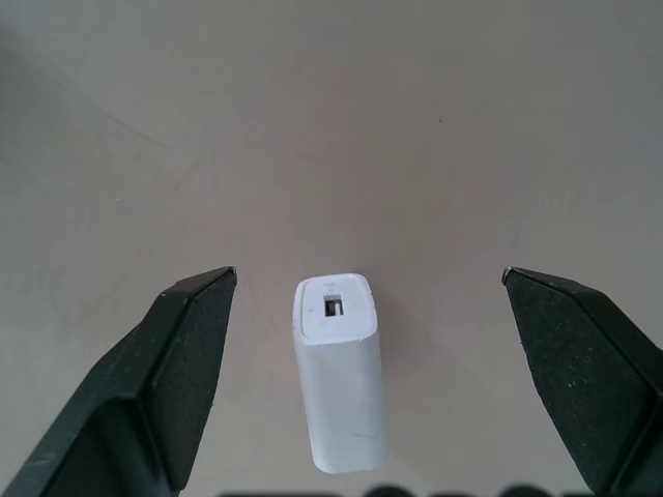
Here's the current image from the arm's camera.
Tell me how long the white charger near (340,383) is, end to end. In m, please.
0.057 meters
